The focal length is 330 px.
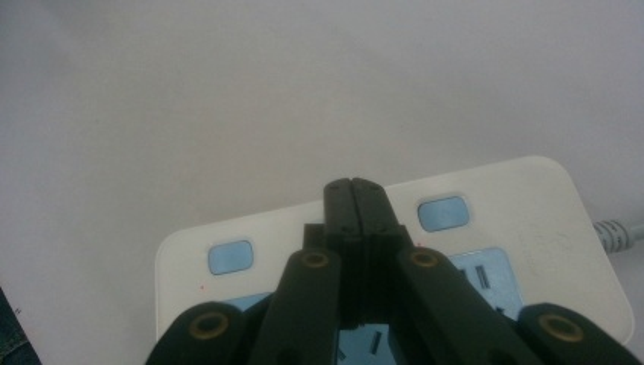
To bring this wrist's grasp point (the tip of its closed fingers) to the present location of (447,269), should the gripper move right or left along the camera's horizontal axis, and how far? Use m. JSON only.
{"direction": "right", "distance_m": 0.017}

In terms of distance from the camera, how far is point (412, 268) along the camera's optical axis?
0.068 m

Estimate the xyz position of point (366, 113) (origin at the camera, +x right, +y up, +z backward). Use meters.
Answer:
(0.024, 0.036, -0.175)

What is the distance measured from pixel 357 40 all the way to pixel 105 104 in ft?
0.509

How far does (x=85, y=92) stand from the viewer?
7.95 inches

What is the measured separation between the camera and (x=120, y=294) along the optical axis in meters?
0.160

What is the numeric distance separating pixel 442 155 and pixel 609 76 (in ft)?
0.308

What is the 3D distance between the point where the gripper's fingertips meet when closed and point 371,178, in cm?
5.5

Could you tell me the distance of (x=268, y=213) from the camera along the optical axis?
0.133 m

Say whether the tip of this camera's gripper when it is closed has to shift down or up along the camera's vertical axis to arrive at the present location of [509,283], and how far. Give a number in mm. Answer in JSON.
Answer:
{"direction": "down", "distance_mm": 29}

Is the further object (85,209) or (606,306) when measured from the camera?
(85,209)

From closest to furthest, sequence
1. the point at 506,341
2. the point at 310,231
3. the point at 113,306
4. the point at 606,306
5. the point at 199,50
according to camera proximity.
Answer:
the point at 506,341 → the point at 310,231 → the point at 606,306 → the point at 113,306 → the point at 199,50

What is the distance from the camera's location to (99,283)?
0.534ft

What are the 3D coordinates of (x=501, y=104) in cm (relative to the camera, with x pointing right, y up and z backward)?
(9.2, 4.0, -16.7)

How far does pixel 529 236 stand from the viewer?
11.8 centimetres

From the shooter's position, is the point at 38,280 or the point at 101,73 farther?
the point at 101,73

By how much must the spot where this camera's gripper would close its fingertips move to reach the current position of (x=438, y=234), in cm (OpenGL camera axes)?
(3.5, -1.3, -1.0)

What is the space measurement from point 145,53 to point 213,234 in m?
0.142

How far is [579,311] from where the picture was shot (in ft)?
0.359

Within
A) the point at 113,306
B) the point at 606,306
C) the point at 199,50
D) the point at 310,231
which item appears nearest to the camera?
the point at 310,231

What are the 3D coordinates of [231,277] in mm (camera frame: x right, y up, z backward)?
(-34, -37, -126)

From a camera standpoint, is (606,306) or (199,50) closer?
(606,306)

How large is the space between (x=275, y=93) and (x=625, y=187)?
17.5 centimetres

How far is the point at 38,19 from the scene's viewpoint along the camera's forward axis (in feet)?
0.745

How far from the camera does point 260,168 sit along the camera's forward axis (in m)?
0.172

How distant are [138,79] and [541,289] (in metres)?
0.229

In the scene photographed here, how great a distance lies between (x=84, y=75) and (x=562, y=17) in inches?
11.14
